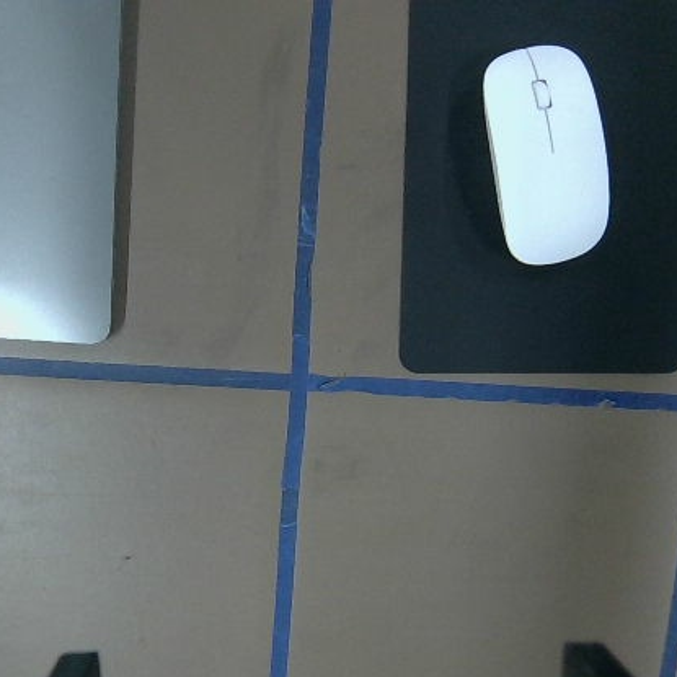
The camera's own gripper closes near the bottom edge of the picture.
lateral correction for the mouse located at 545,126	right
the mouse located at 545,126 ahead of fingertips along the approach axis	25 centimetres
Up/down to aim the gripper at the mouse located at 545,126 (camera frame)	up
